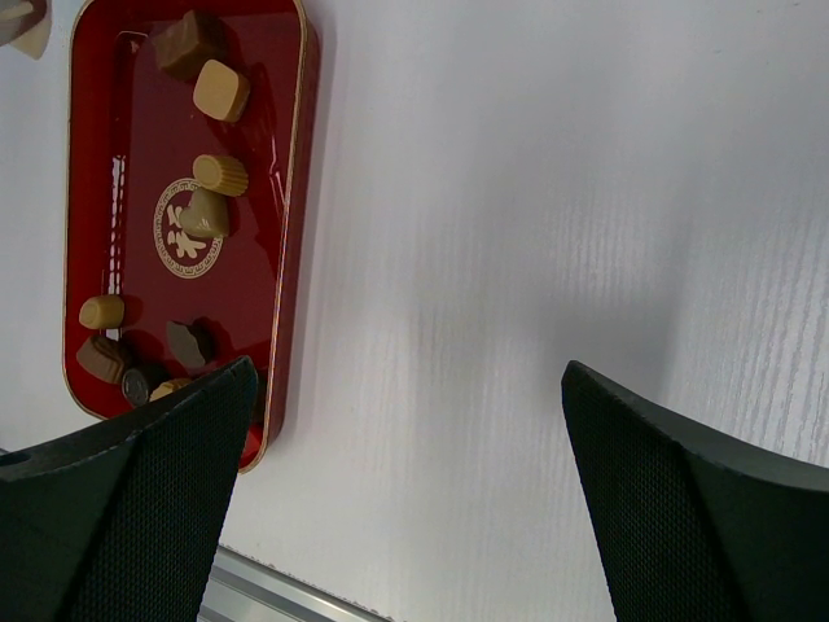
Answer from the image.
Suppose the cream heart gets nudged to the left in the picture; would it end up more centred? No
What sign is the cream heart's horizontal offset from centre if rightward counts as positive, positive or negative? Negative
